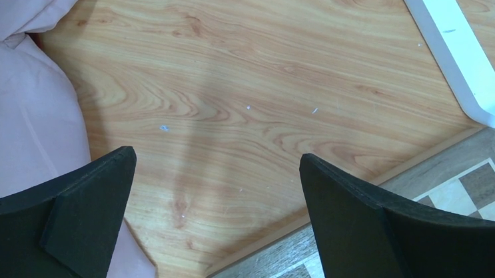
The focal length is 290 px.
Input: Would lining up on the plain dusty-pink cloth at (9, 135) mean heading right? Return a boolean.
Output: false
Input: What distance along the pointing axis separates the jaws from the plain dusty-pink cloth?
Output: The plain dusty-pink cloth: 4.8 cm.
